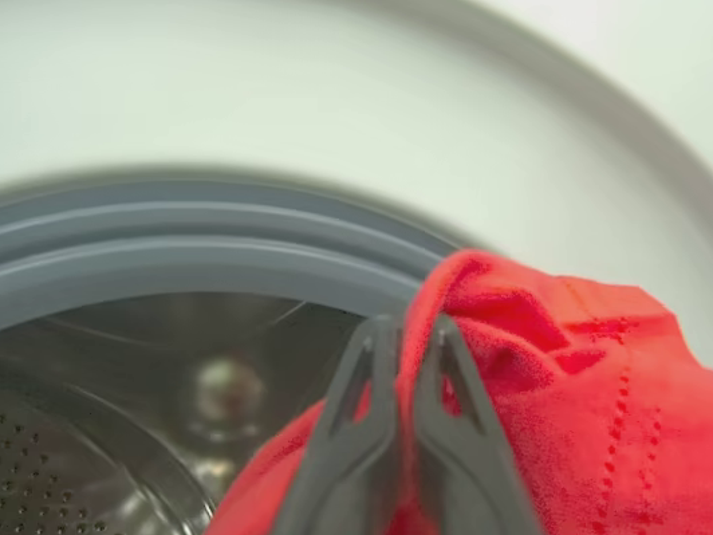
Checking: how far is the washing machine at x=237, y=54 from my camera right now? 16.7 cm
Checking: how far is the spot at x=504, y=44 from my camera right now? 17.1 cm
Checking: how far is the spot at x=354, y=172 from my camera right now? 17.8 cm
